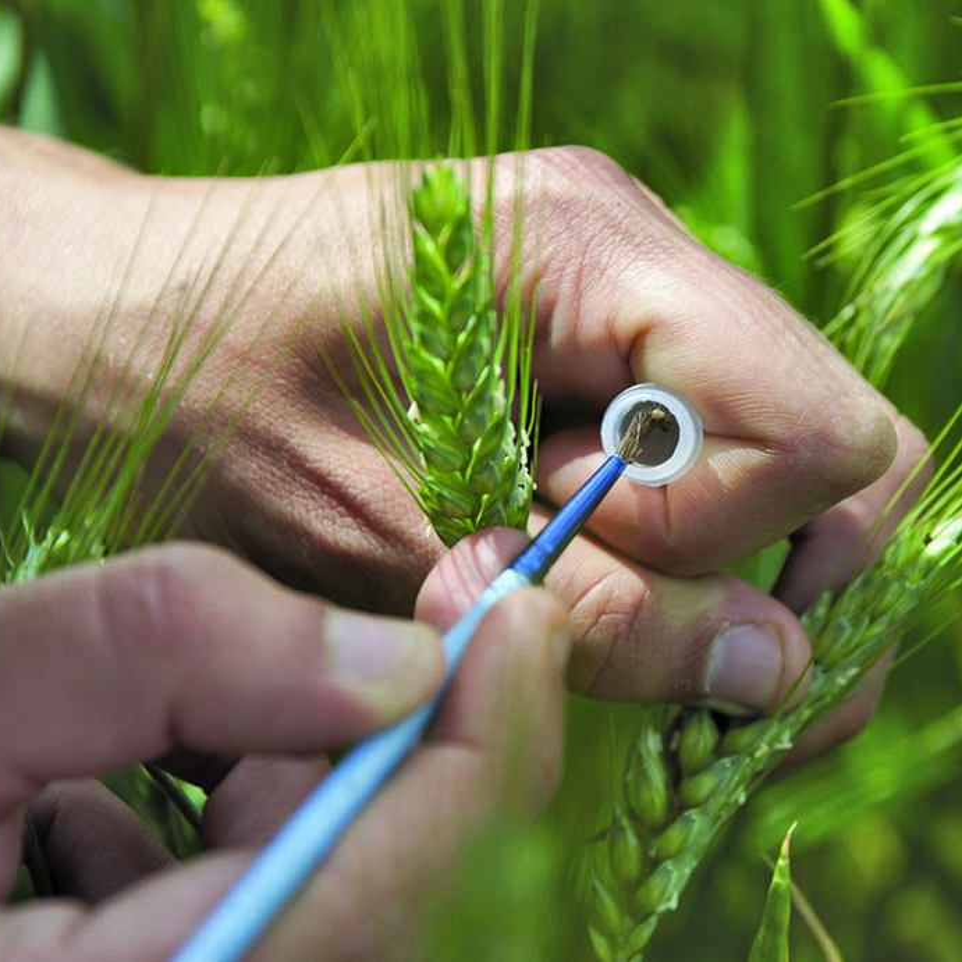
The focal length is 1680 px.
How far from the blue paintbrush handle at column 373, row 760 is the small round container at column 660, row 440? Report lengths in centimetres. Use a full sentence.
The real-world distance between the small round container at column 660, row 440 and the blue paintbrush handle at column 373, row 760 is approximately 6.9cm.
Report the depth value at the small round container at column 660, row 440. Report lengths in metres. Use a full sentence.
Relative to the camera, the small round container at column 660, row 440 sits at a depth of 0.234m.
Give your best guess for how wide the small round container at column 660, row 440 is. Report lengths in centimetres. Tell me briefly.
The small round container at column 660, row 440 measures 1.3cm across.
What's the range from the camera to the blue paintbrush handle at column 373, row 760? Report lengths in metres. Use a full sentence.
Along the camera's viewing axis, the blue paintbrush handle at column 373, row 760 is 0.187m out.
